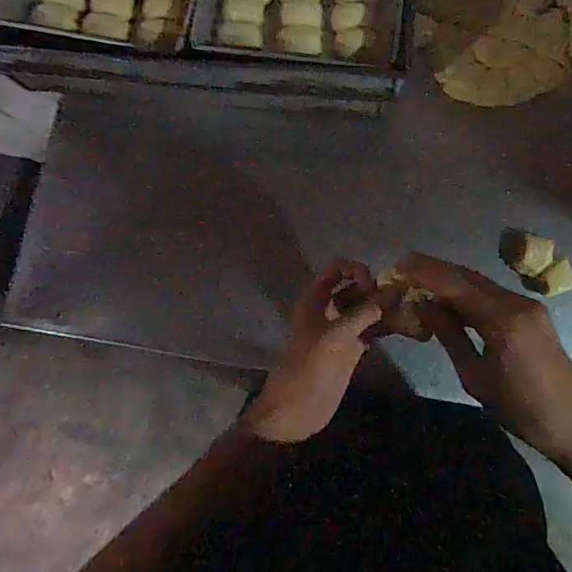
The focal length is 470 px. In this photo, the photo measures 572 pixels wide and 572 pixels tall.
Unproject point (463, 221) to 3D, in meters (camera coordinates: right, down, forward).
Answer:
(0.205, -0.075, 0.524)

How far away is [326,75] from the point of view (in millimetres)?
480

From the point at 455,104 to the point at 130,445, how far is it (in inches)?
50.35

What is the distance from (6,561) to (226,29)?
1.520 metres

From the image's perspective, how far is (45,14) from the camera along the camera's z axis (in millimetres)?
502

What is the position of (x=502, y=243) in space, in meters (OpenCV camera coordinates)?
(0.242, -0.048, 0.508)

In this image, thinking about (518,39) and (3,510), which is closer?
(518,39)

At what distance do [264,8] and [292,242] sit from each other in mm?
265

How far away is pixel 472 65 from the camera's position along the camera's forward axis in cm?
50.6

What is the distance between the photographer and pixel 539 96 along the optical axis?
495mm

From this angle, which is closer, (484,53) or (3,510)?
(484,53)

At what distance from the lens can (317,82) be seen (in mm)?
487

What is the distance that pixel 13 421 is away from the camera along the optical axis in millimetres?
1460

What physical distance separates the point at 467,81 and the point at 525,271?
0.228 meters

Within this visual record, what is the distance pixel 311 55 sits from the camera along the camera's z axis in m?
0.474

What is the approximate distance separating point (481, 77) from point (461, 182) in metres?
0.127

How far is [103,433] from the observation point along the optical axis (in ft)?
4.746

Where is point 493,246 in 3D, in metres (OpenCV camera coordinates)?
(0.236, -0.045, 0.517)

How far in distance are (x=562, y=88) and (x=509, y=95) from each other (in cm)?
5.8

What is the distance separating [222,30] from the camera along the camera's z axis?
18.80 inches

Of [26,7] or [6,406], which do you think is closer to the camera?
[26,7]
